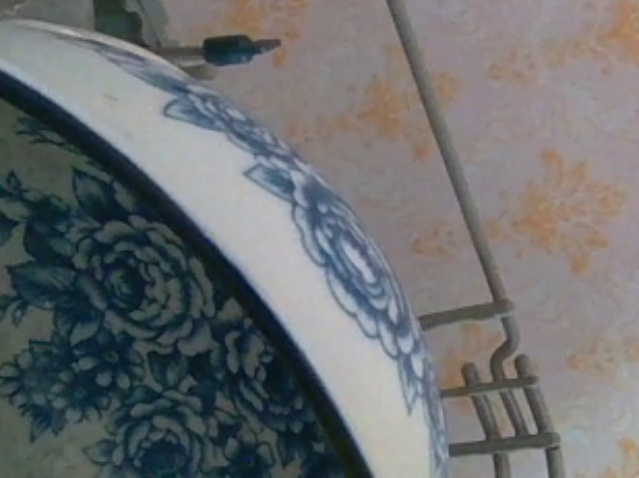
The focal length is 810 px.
- the blue-and-white bowl seen at 69,311 to point 185,228 straight line: 0.08 meters
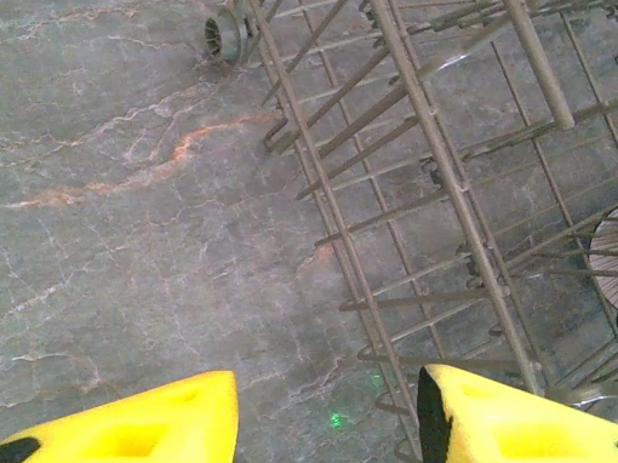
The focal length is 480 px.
- the table seen at 85,166 to point 566,269 straight line: 0.38 meters
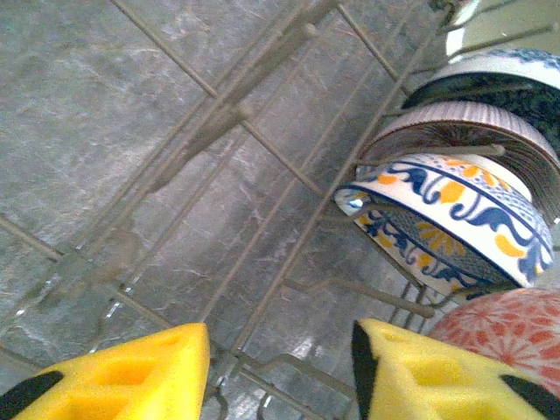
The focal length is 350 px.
- point 31,284 to the blue-and-yellow bowl seen at 446,219 straight line: 0.20 meters
